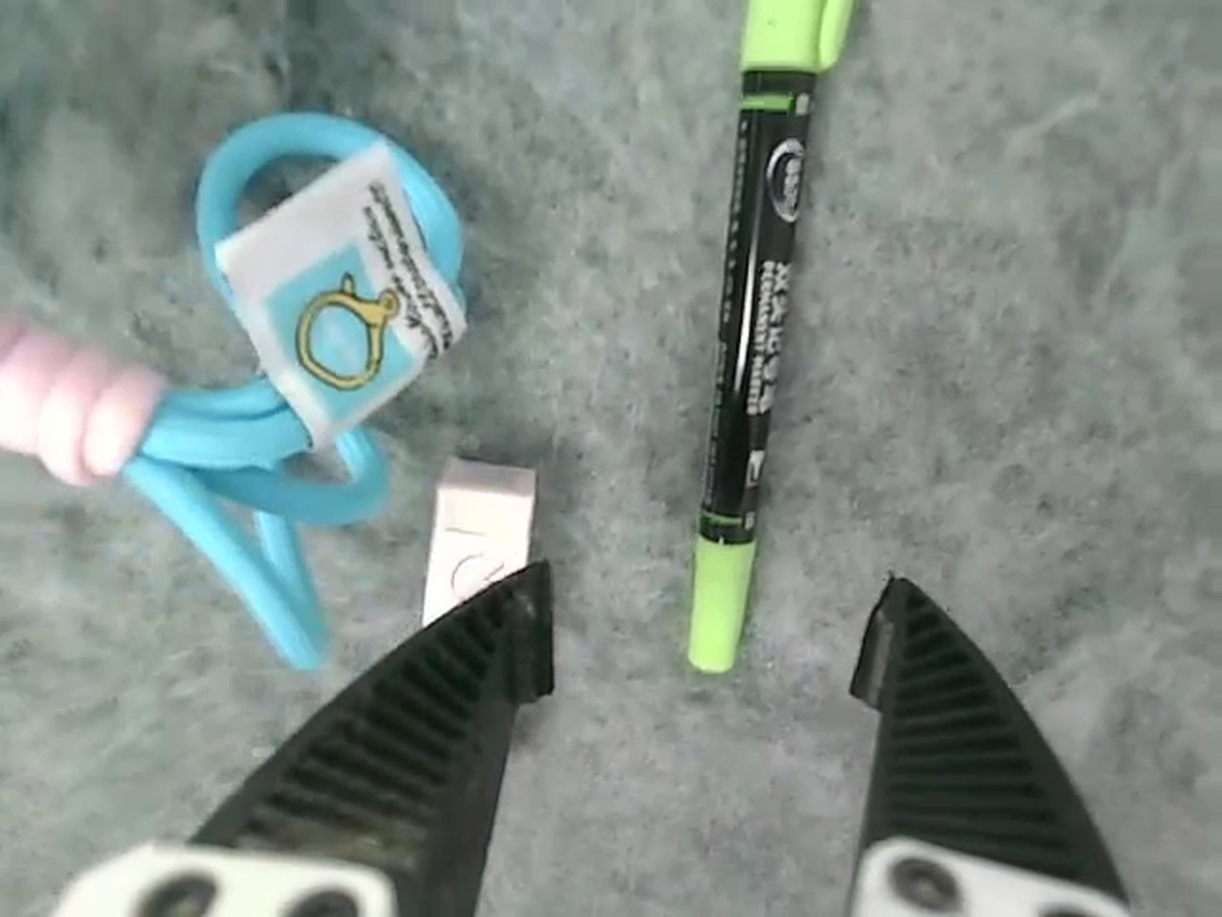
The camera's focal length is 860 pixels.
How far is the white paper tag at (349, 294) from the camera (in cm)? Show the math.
Physical size ≈ 2.7 cm
Edge pixels: (286, 201), (409, 382)
Apparent size = sqrt((409 - 286)^2 + (382 - 201)^2) = 219 px
Depth = focal length * physical size / apparent size = 860 * 2.7 / 219 = 10.6 cm
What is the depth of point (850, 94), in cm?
13.5
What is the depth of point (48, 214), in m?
0.137
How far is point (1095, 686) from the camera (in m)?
0.164
